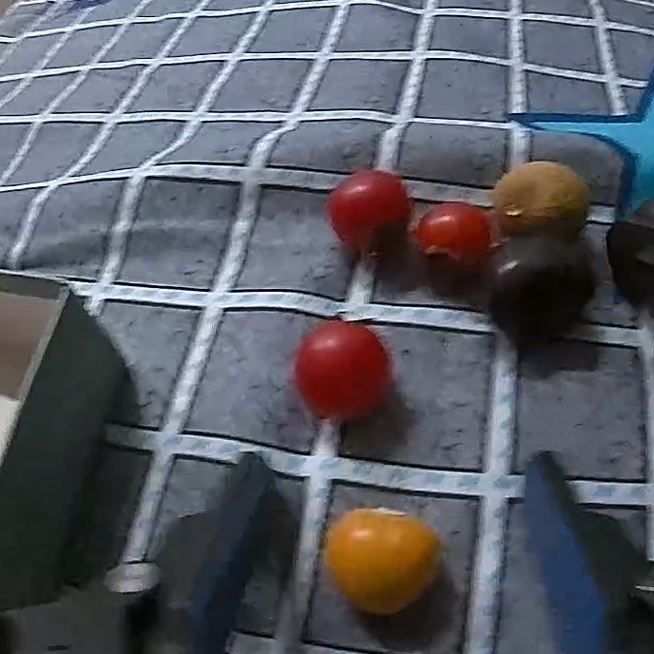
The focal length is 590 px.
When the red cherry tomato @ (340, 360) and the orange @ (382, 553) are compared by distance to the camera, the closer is the orange.
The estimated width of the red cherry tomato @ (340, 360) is two centimetres.
